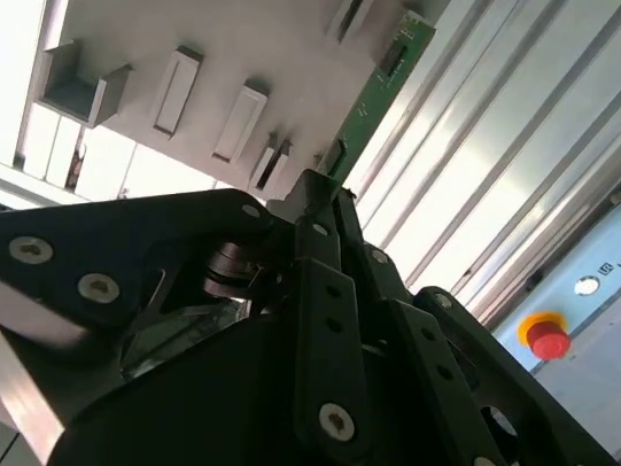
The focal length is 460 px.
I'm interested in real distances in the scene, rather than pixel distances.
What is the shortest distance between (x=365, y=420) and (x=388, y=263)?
6.8cm

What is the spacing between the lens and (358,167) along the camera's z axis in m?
0.334

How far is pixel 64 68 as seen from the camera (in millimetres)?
271

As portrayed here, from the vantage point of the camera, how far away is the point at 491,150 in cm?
32.7

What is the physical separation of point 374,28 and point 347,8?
3.0cm

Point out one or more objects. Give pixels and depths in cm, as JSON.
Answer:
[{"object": "grey plastic plate", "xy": [262, 24], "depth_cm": 27.7}, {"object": "red stop button", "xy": [548, 338], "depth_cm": 34.8}]

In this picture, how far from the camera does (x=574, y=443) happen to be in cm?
9.1

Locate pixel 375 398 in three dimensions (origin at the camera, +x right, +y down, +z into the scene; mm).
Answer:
(12, 30, 84)

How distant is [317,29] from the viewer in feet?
0.913

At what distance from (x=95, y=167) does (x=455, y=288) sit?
30.6 centimetres

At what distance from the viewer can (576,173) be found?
1.103ft

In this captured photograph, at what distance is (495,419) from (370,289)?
0.132ft

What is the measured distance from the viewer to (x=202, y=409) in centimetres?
6.6

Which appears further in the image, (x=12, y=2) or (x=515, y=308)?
(x=515, y=308)

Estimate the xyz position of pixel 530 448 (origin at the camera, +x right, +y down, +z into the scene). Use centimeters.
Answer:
(4.5, 4.4, 9.4)

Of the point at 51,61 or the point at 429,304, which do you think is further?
the point at 51,61

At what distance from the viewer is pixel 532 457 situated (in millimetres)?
93
